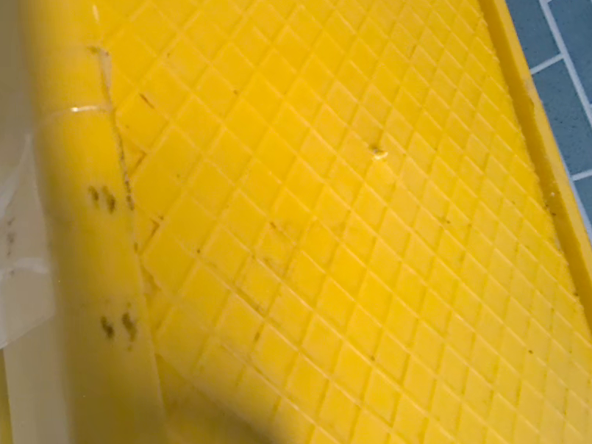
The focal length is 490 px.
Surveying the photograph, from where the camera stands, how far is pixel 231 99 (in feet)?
0.387

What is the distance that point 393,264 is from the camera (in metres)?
0.141

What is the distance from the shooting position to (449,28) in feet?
0.635

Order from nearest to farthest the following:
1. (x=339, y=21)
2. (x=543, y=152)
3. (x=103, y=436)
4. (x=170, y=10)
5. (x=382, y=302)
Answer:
1. (x=103, y=436)
2. (x=170, y=10)
3. (x=382, y=302)
4. (x=339, y=21)
5. (x=543, y=152)

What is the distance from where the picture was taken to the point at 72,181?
0.082 metres

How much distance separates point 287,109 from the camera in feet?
0.425

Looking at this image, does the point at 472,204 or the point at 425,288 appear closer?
the point at 425,288

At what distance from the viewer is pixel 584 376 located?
18.5cm

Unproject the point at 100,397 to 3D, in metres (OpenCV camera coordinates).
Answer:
(-0.031, 0.026, 0.074)

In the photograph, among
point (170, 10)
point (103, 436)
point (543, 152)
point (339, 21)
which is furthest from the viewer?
point (543, 152)

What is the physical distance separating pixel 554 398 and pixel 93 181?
0.150 metres

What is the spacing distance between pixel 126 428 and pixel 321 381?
0.050 m

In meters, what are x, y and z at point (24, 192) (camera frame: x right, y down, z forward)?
(-0.055, -0.005, 0.090)

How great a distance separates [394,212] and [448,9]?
8.9 centimetres

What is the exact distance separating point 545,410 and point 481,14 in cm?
13.2

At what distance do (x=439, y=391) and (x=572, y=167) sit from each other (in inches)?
24.14

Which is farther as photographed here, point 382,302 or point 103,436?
point 382,302

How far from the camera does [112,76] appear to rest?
0.096 m

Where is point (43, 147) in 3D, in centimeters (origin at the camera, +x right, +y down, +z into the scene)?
(-4.7, -1.3, 8.3)

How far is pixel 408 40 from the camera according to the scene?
17.5 centimetres

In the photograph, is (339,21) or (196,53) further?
(339,21)

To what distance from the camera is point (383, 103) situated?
0.157 meters

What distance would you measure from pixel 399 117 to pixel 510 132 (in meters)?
0.058
